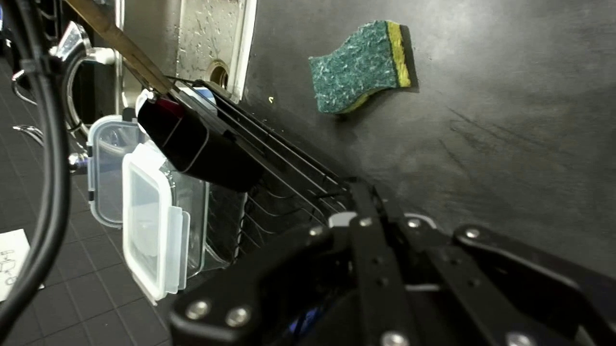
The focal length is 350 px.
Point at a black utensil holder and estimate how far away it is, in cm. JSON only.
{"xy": [231, 165], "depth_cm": 37.8}
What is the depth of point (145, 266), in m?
0.487
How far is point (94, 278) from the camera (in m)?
0.618
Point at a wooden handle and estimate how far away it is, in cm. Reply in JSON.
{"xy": [125, 48], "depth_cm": 28.7}
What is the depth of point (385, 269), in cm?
9.4
